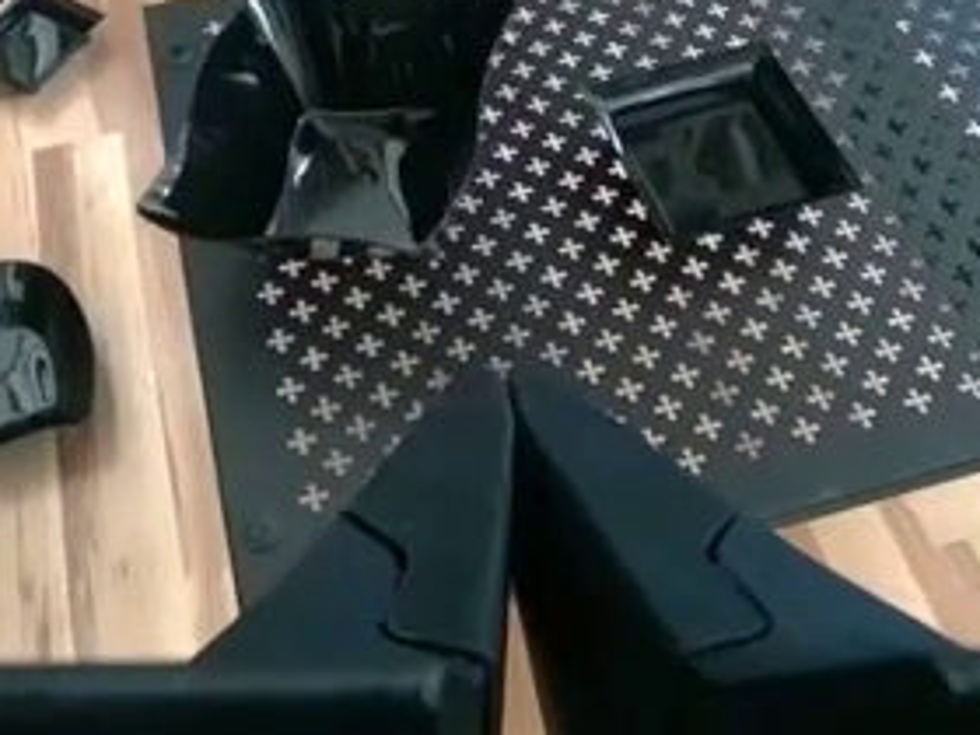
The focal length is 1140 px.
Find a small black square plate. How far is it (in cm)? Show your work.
Location: (726, 145)
Endpoints: (626, 163), (813, 116)
Span in the image = sqrt((813 - 626)^2 + (163 - 116)^2) = 193 px
True span: about 5.8 cm
Depth = focal length * true span / span in the image = 1140 * 5.8 / 193 = 34.3 cm
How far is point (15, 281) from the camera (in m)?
0.486
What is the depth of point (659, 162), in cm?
35.3
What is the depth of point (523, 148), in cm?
36.3
